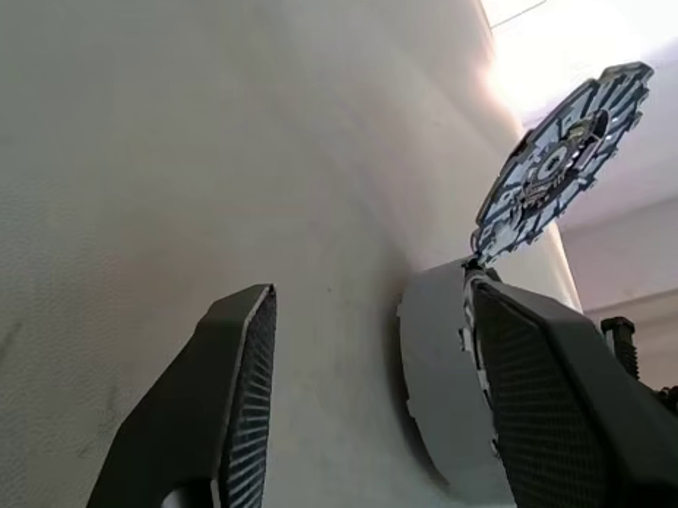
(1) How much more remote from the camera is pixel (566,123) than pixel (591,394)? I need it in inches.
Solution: 6 in.
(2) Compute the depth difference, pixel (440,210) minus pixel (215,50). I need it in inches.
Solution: 5 in.
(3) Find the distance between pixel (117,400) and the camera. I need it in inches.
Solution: 4 in.
